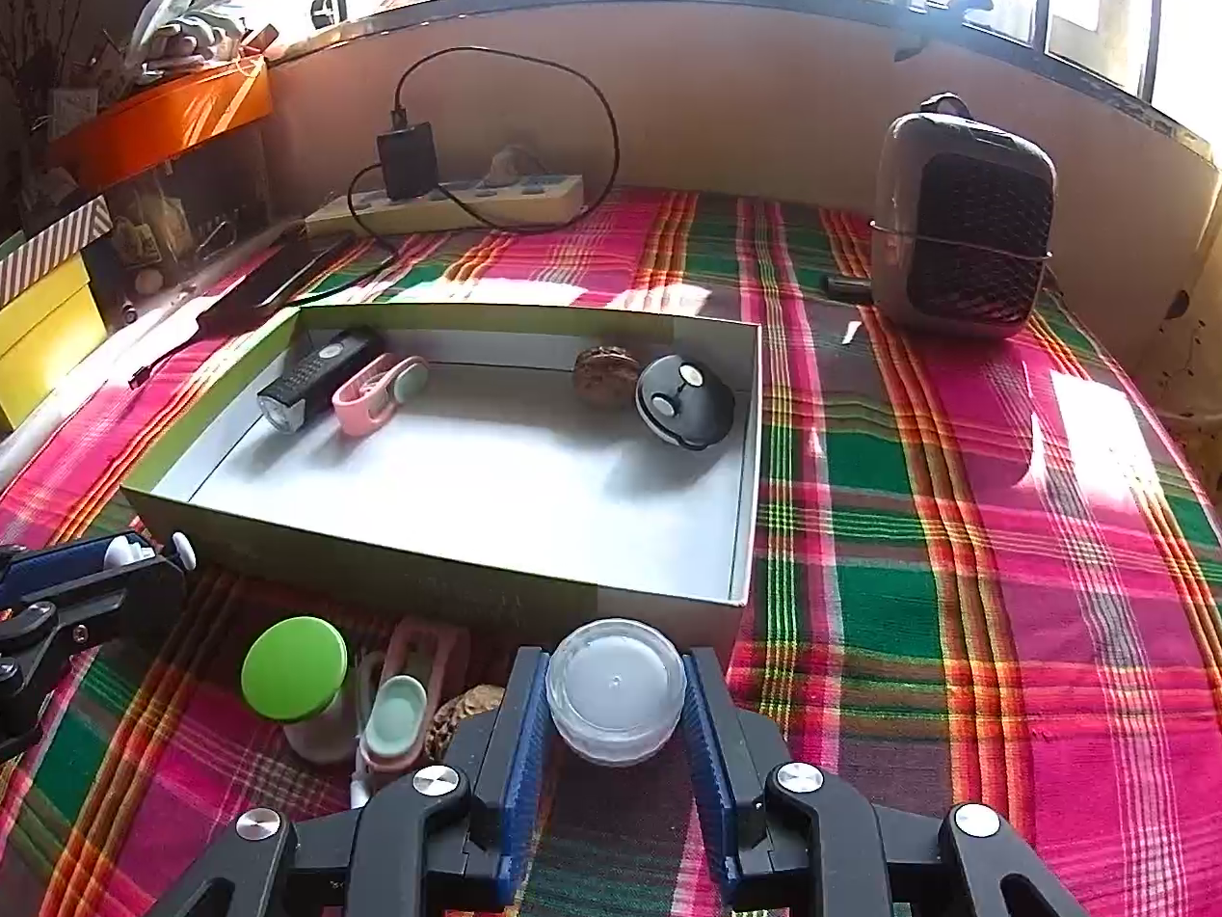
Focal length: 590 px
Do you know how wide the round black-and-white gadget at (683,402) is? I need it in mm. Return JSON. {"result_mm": 42}
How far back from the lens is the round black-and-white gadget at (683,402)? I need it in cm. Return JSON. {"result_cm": 22.7}
